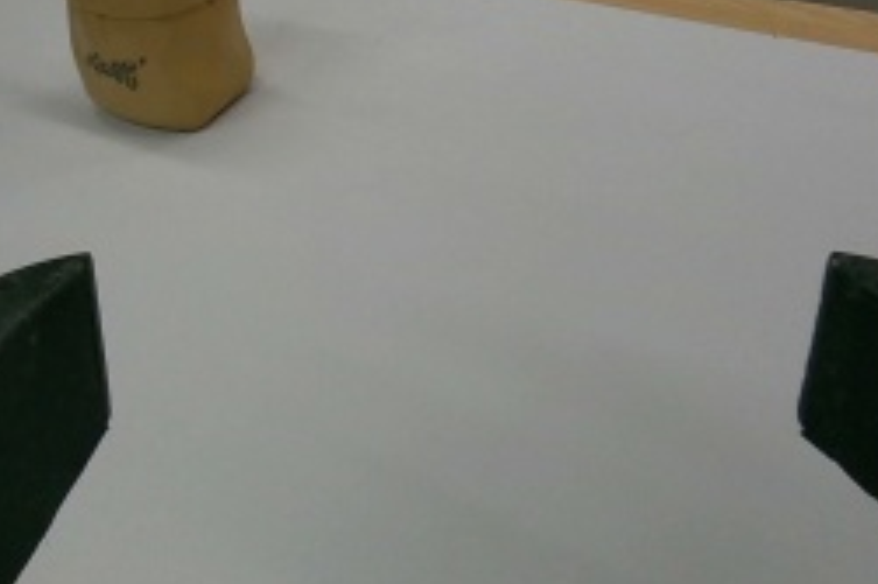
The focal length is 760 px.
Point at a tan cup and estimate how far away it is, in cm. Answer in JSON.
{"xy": [159, 47], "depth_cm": 32.9}
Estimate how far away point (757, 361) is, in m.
0.237
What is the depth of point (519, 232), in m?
0.291
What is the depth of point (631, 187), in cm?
30.7
